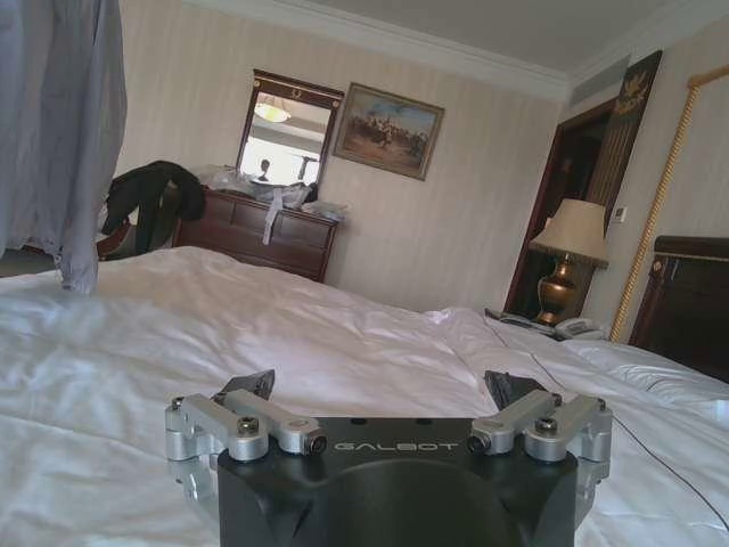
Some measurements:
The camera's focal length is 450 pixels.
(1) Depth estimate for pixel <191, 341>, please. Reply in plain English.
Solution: Around 0.81 m.
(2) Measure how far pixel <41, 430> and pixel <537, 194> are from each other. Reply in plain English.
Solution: They're about 3.93 m apart.
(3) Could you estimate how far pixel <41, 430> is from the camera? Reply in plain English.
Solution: The camera is 0.47 m from pixel <41, 430>.
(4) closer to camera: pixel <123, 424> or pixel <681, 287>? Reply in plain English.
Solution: Going with pixel <123, 424>.
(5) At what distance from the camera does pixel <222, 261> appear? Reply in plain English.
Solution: 1.78 m, roughly.
